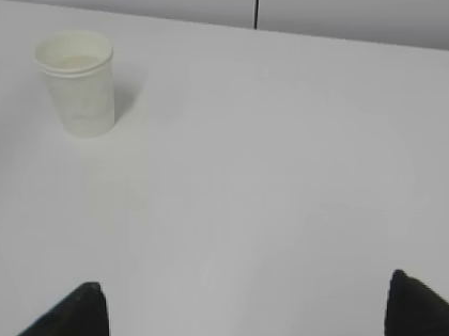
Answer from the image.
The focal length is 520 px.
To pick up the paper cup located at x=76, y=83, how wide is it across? around 59 mm
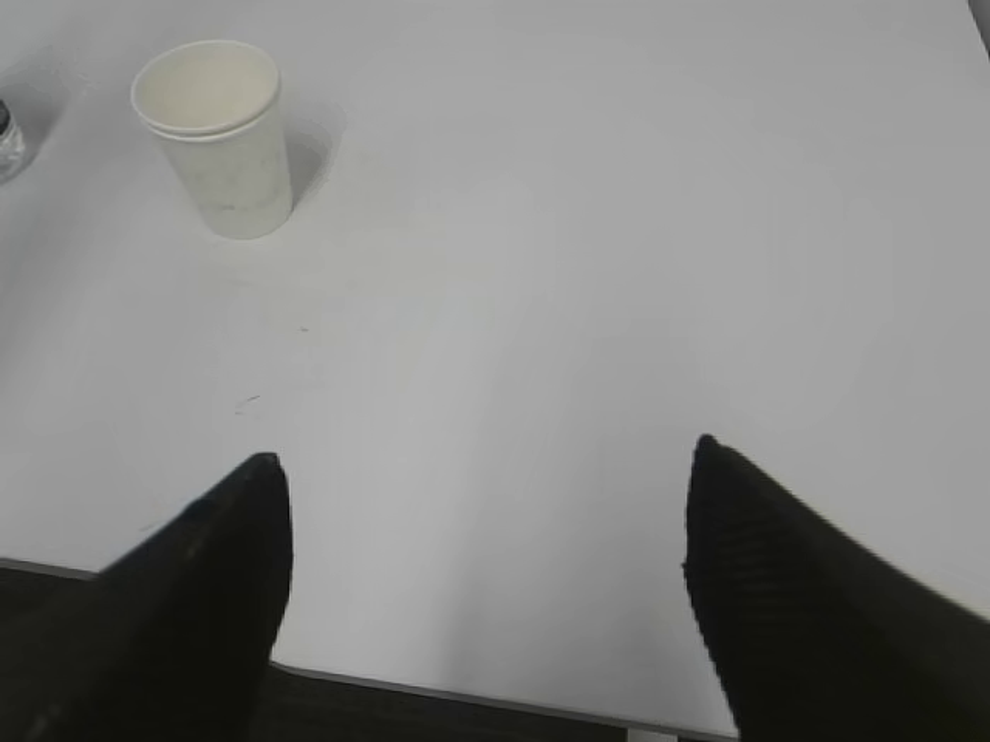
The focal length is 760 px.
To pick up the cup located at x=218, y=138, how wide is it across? around 64 mm
